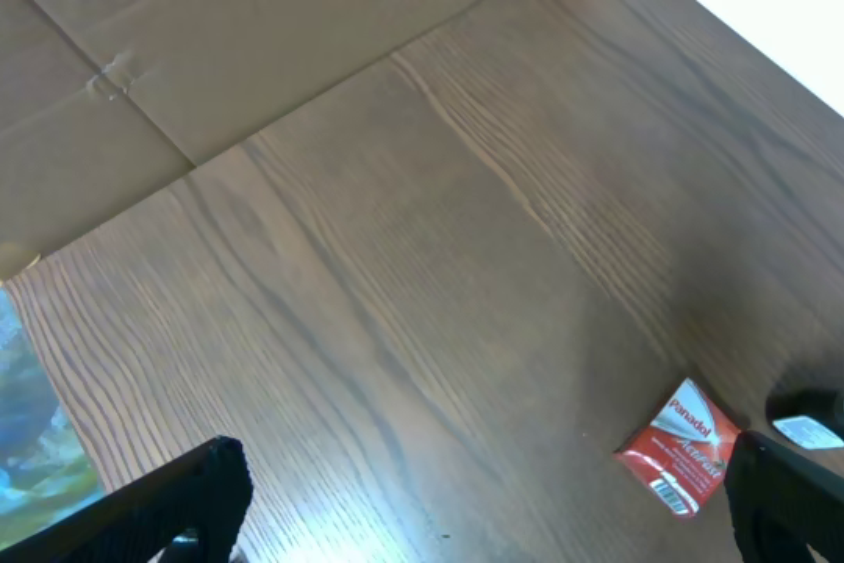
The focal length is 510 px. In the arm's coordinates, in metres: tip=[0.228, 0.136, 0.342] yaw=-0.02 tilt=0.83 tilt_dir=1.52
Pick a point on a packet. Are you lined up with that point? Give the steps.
Packet: at (679, 446)
Going straight down, the gripper lands at: (461, 476)
Gap right in the image ≈ 0.171 m
Gap up in the image ≈ 0.022 m
Image right, in the arm's axes = (cos(yaw), sin(yaw)) = (cos(-0.02), sin(-0.02)) = (1.000, -0.020)
Image up, in the arm's axes = (-sin(yaw), cos(yaw)) = (0.020, 1.000)
Move = gap right × image right + gap up × image up = 0.171 × (1.000, -0.020) + 0.022 × (0.020, 1.000) = (0.171, 0.019) m
New position = tip + move = (0.228, 0.136) + (0.171, 0.019) = (0.399, 0.155) m
Length of the move = √(0.171² + 0.019²) = 0.172 m
Lined up (within 0.02 m)? 0.172 ≥ 0.02, so no
